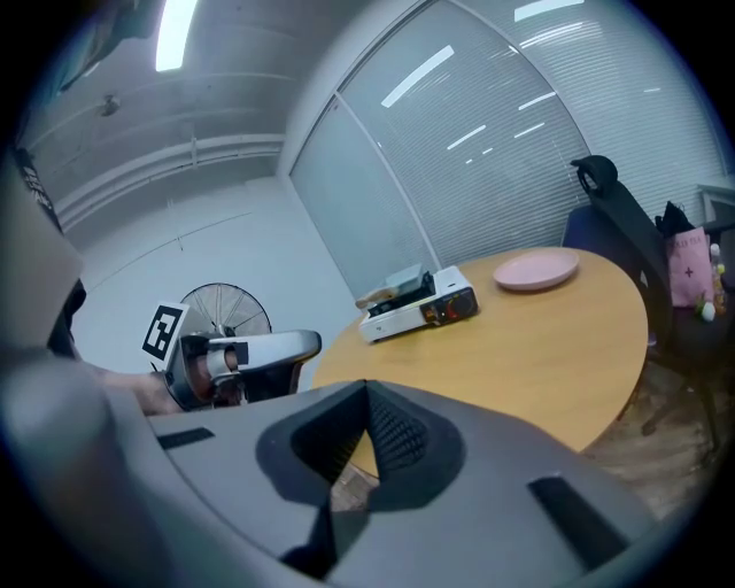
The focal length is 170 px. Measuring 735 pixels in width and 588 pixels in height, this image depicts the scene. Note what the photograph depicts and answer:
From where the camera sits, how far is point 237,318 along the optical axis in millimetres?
1014

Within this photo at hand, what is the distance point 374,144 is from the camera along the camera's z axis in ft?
3.225

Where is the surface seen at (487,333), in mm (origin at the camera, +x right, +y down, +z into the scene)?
(242, 83, 308)

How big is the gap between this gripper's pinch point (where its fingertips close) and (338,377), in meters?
0.366

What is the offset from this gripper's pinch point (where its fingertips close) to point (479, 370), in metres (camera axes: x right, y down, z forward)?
(0.186, 0.072, 0.133)

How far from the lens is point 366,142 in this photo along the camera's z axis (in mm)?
1015

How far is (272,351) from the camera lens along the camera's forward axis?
0.387 feet

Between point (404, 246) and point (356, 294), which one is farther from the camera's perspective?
point (356, 294)

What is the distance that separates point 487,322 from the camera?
34.0 centimetres

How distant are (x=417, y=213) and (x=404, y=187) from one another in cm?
18.9

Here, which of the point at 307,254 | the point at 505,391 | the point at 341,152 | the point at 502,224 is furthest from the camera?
the point at 307,254

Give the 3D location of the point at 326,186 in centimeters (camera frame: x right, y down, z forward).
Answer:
(-38.6, -98.6, 143.9)

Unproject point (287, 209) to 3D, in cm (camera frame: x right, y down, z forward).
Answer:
(-91.8, -94.9, 176.0)

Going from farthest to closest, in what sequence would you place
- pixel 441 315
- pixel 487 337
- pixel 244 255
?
1. pixel 244 255
2. pixel 441 315
3. pixel 487 337

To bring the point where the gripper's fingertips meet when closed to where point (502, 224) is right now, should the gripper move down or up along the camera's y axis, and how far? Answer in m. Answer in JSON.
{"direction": "up", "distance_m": 0.428}

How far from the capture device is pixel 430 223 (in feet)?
3.447

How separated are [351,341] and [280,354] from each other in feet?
1.672

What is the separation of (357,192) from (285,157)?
3.840ft

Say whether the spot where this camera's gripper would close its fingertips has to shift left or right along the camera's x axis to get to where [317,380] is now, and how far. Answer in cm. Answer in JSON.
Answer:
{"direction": "left", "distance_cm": 13.9}

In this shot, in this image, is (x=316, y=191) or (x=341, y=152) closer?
(x=341, y=152)

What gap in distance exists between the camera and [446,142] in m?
0.736

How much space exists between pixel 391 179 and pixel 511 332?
1.168 m

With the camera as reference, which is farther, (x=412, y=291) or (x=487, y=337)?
(x=412, y=291)

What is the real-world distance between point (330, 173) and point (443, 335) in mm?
1592

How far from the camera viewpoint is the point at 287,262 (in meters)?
1.632

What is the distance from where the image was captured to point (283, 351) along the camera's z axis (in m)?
0.119

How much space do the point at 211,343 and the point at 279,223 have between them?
6.361ft
